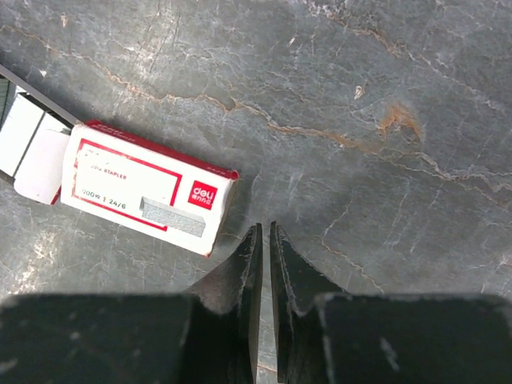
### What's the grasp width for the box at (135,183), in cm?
3.7

